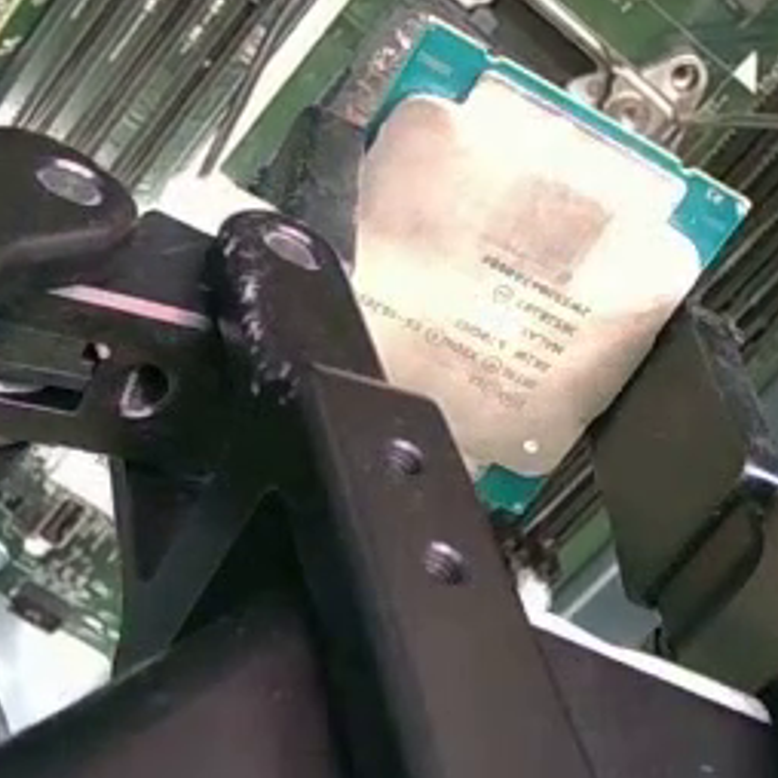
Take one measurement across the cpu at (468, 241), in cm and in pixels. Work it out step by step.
True span ≈ 4.3 cm
Edge pixels: (359, 161), (636, 364)
Apparent span = sqrt((636 - 359)^2 + (364 - 161)^2) = 343 px
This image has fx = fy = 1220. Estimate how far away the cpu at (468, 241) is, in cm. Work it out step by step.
Depth = focal length * true span / apparent span = 1220 * 4.3 / 343 = 15.3 cm
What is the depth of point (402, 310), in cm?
14.5
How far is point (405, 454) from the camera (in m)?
0.087
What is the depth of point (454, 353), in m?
0.148
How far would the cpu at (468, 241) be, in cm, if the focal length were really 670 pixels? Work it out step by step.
Depth = focal length * true span / apparent span = 670 * 4.3 / 343 = 8.4 cm
